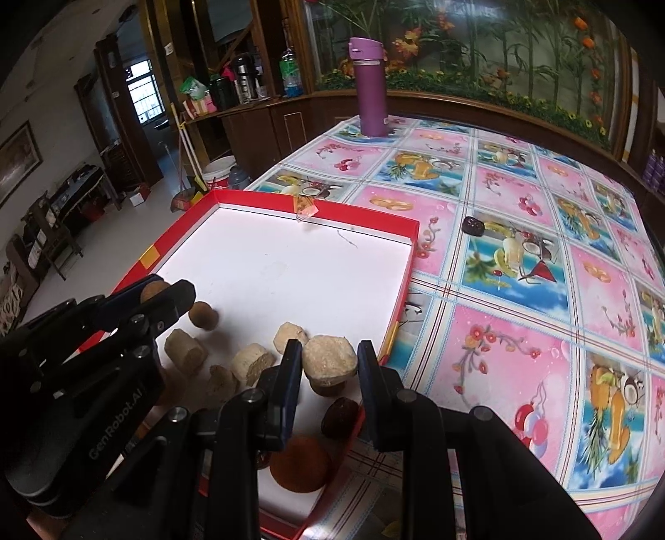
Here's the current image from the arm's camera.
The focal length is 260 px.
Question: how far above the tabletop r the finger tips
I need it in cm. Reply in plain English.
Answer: The drop is 4.5 centimeters.

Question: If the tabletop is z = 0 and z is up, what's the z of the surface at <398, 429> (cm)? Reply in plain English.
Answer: It's 8.5 centimeters up.

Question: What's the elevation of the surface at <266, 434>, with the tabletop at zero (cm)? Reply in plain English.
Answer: It's 8.9 centimeters up.

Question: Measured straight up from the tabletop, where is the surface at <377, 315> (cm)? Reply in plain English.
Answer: Its height is 0.0 centimeters.

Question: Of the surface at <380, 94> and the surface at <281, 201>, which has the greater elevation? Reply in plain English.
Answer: It's the surface at <380, 94>.

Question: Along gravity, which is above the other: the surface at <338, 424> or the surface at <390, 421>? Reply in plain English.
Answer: The surface at <390, 421> is higher.

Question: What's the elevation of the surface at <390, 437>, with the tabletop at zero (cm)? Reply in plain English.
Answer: Its height is 8.6 centimeters.

